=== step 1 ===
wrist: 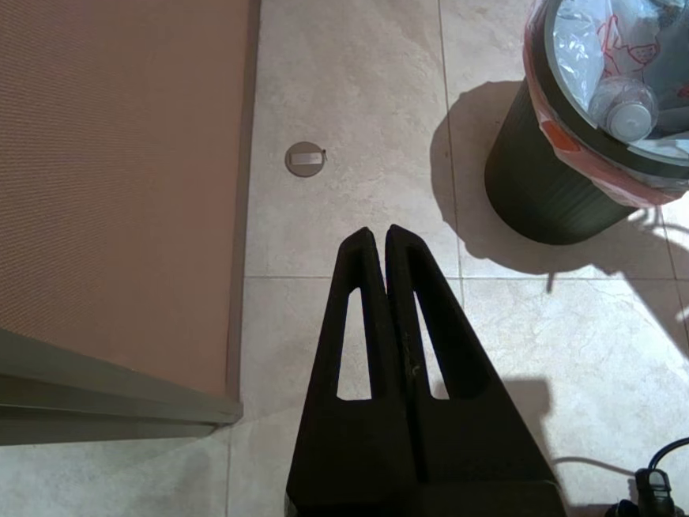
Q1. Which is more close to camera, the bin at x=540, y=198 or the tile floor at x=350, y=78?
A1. the bin

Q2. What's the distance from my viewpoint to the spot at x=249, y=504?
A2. around 24.6 inches

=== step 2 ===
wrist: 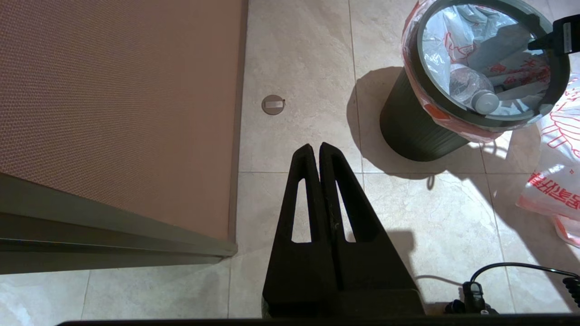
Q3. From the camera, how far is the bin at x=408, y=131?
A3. around 24.8 inches

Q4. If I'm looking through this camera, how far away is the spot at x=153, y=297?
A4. around 25.0 inches

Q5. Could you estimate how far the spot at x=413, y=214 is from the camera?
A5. around 27.3 inches

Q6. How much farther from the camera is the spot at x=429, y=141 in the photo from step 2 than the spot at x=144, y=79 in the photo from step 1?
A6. 9.4 inches

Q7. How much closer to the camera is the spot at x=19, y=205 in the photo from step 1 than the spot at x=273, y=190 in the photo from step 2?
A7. 18.9 inches

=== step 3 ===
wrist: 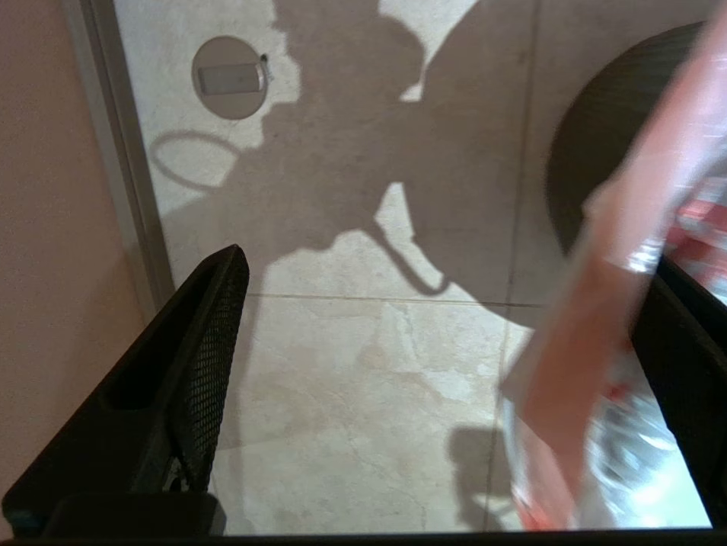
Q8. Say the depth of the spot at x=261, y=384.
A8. around 20.5 inches

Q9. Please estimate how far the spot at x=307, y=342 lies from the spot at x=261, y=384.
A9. around 2.8 inches

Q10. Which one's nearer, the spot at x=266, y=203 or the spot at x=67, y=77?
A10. the spot at x=67, y=77

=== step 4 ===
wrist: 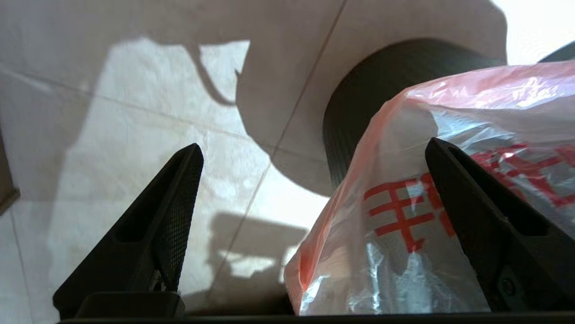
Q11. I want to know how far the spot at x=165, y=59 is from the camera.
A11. around 12.7 inches

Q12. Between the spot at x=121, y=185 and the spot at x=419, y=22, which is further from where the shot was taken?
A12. the spot at x=121, y=185

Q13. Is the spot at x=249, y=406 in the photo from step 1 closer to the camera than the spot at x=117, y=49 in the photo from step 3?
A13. no

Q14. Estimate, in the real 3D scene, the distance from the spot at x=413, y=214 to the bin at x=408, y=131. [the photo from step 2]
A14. around 7.9 inches

